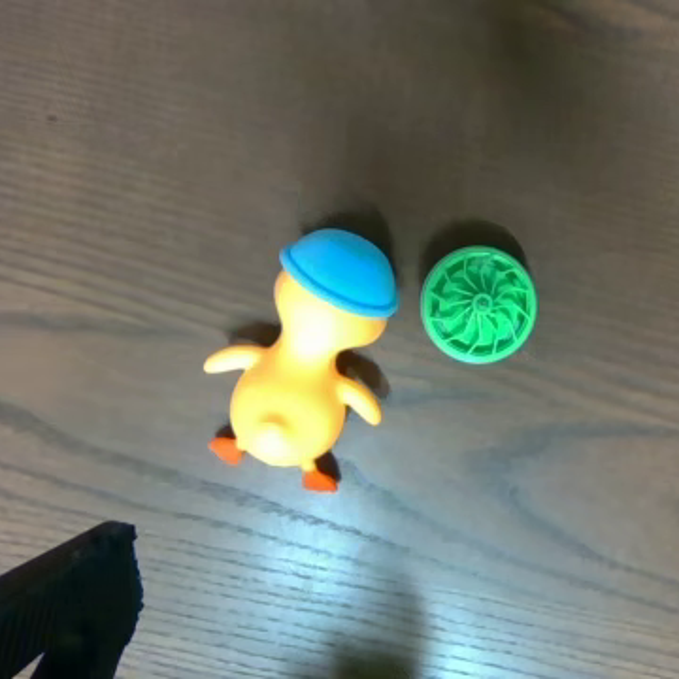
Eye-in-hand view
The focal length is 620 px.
(1) To crop the round green ribbed disc @ <480, 291> out of this picture while leaving the small orange-yellow duck @ <295, 397> in, which edge, right or left, should the crop come from?
Solution: Right.
(2) Sliding the round green ribbed disc @ <480, 291> straight sideways in the image until it meets the small orange-yellow duck @ <295, 397>, which direction would it travel: left or right?
Solution: Left.
(3) If the picture were mirrored top-to-bottom, would the round green ribbed disc @ <480, 291> then sit nearer the top edge than the small orange-yellow duck @ <295, 397>?
Solution: No.
